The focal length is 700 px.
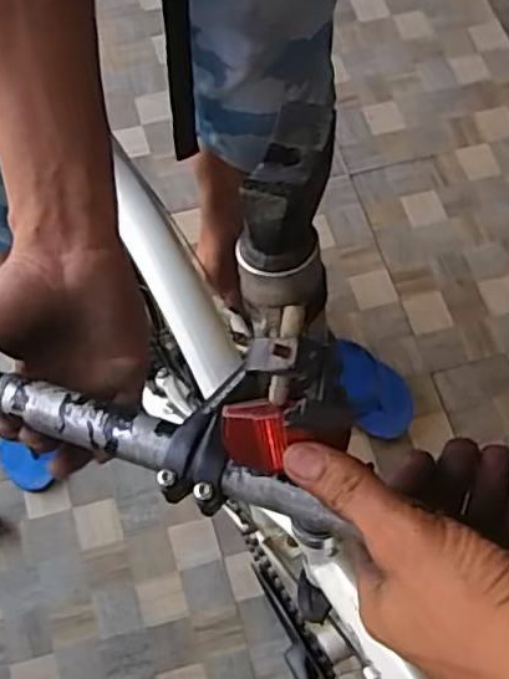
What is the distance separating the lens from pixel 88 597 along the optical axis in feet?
3.112

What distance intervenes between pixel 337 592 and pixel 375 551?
0.316 m

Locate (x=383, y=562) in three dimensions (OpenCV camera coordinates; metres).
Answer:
(0.047, 0.083, 0.252)

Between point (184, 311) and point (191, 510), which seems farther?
point (191, 510)

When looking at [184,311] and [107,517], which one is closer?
[184,311]

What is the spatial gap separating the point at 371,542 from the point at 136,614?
779mm

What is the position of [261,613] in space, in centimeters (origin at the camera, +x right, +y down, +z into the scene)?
(1.0, 39.1, 95.0)

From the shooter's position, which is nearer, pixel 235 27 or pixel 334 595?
pixel 334 595

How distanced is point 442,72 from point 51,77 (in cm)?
115.0

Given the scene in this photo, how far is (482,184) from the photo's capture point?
4.288 ft

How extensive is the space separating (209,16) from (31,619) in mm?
776

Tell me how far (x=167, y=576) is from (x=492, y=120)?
3.272 ft

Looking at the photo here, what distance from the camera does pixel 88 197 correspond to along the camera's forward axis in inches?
15.82

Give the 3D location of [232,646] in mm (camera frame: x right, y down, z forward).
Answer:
(-31, 432, 932)

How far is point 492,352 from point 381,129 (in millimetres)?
455

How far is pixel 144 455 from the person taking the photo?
339mm

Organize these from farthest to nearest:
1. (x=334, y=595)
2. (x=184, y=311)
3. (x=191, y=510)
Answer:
(x=191, y=510)
(x=184, y=311)
(x=334, y=595)

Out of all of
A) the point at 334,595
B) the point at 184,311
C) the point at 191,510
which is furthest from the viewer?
the point at 191,510

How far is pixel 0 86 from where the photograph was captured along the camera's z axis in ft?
1.278

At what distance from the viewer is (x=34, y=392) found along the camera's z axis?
0.364m

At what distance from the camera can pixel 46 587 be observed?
3.114 feet

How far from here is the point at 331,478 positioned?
0.278m

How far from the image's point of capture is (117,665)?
0.908 meters
